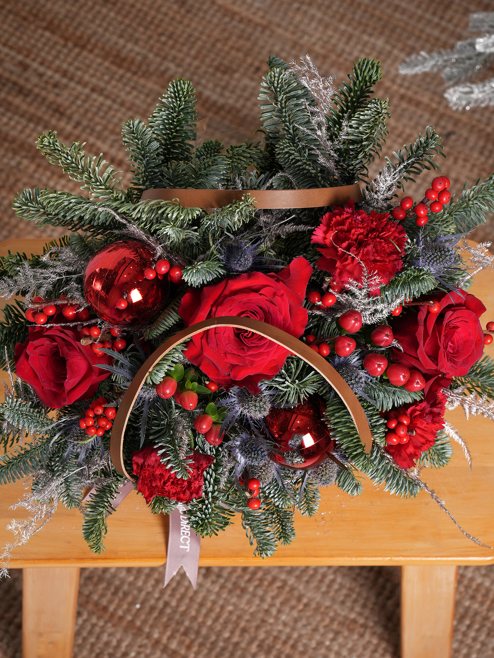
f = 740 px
Prompt: What's the depth of the brown leather handle at column 258, row 329 in this frame in millimeters? Digits only.
Response: 550

Prompt: Depth-wise, which is further back, the ribbon tail or the red berry cluster at column 54, row 309?
Response: ribbon tail

Prompt: Given the red bauble ornament at column 124, row 283 and pixel column 121, row 551, return the one farther from the camera.
Response: pixel column 121, row 551

Prompt: Which is the closer of the two, pixel column 436, row 523 or the fir branch at column 81, row 166?
Response: fir branch at column 81, row 166

